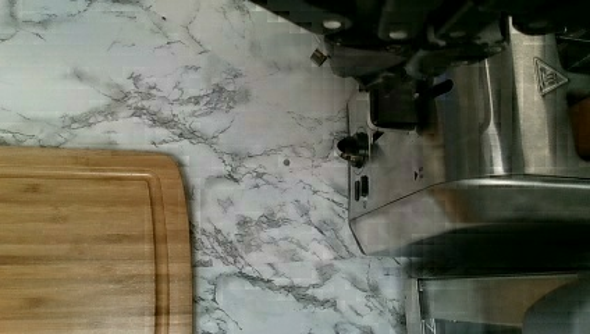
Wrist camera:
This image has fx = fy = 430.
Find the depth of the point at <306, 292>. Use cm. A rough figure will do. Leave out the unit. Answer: 35
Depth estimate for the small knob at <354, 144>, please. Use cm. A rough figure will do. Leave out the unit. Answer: 33
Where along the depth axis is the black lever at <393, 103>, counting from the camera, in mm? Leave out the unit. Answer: 240
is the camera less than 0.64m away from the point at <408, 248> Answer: Yes.
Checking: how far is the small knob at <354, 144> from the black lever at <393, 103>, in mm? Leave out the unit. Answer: 91
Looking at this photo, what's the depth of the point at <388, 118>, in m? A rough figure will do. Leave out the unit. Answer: 0.24
